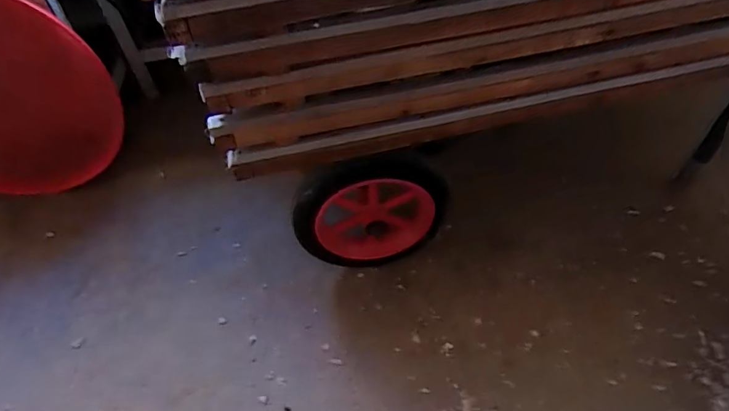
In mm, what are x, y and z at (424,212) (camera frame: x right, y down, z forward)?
(108, 12, 855)

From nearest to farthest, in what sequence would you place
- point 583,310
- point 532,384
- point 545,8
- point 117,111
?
point 545,8
point 532,384
point 583,310
point 117,111

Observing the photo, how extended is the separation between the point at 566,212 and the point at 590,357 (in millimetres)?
331

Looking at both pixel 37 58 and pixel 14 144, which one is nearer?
pixel 37 58

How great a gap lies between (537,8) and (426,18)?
130mm

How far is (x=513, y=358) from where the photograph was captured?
80.9cm

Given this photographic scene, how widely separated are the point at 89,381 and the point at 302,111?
64.9 centimetres

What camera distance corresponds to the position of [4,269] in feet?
3.65

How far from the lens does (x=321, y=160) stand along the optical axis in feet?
2.11

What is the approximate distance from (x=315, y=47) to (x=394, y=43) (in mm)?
89

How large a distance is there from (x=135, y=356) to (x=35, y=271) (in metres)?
0.40

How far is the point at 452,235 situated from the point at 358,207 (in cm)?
24.8

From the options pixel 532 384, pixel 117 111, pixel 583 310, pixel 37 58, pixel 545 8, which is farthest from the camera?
pixel 117 111

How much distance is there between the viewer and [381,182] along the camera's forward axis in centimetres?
78.0

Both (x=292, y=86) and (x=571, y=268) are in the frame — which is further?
(x=571, y=268)

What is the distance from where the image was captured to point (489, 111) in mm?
630

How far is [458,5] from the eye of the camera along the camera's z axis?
20.56 inches

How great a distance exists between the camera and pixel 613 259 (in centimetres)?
92.2

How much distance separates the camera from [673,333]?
81.4 cm

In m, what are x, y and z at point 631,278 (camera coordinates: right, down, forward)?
(0.508, 0.138, 0.897)

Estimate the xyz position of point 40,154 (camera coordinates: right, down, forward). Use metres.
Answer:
(-0.768, -0.120, 1.141)

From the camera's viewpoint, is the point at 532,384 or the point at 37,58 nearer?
the point at 532,384

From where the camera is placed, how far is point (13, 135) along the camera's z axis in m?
1.10
